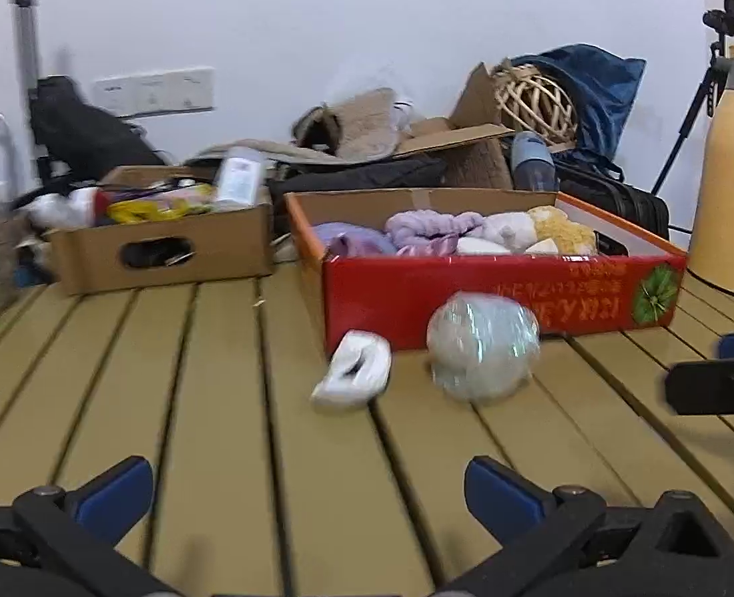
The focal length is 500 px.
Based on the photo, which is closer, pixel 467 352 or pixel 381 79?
pixel 467 352

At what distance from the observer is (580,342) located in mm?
370

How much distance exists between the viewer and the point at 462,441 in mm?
256

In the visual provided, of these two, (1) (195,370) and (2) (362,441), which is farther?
(1) (195,370)

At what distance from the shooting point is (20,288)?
1.465 ft

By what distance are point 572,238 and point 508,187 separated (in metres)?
0.26

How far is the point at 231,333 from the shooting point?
0.37 m

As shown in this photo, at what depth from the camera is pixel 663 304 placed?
38.8cm

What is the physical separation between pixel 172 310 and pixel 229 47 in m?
0.74

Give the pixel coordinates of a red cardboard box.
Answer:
(500,286)

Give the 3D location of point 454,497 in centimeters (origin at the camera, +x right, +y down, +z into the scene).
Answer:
(4.2, 9.2, 21.8)

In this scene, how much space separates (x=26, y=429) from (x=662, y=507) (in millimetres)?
311

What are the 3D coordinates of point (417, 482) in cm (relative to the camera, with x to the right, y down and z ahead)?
(2.5, 8.7, 22.7)

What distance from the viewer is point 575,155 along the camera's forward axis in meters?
0.94

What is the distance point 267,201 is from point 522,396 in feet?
0.98

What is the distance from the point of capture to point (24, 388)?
0.922ft

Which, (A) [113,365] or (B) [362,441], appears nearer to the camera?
(B) [362,441]

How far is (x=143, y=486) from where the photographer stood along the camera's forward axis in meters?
0.12
